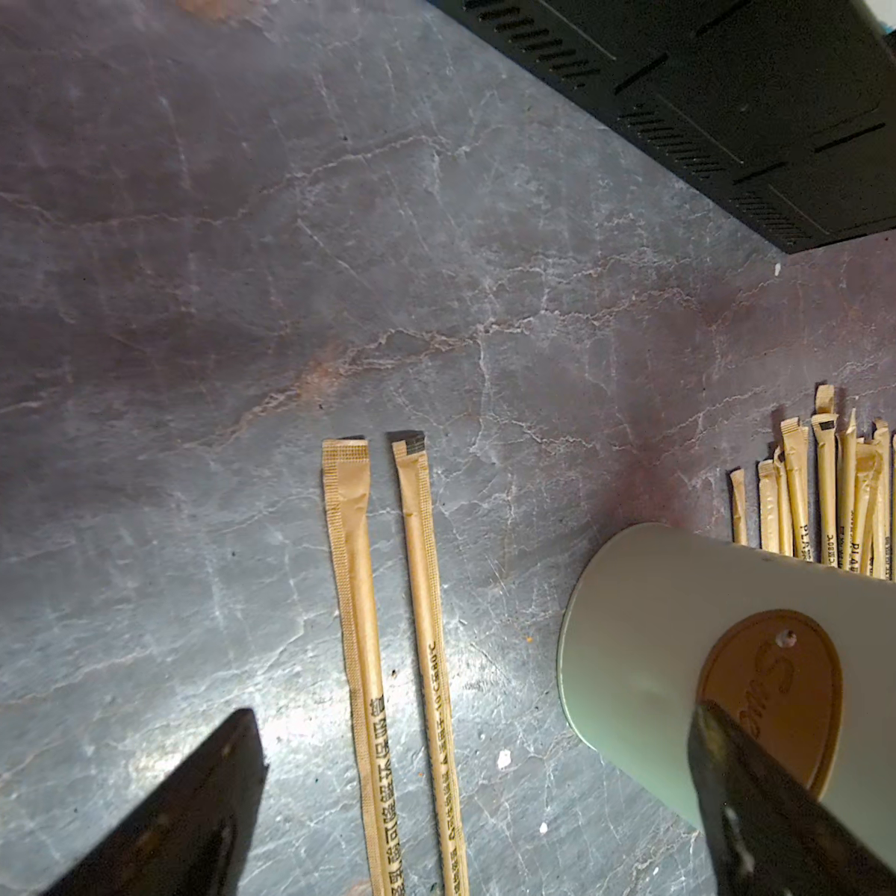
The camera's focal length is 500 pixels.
From the lens, the brown leather-like oval label is about 6.0 in away.
The brown leather-like oval label lies to the gripper's right.
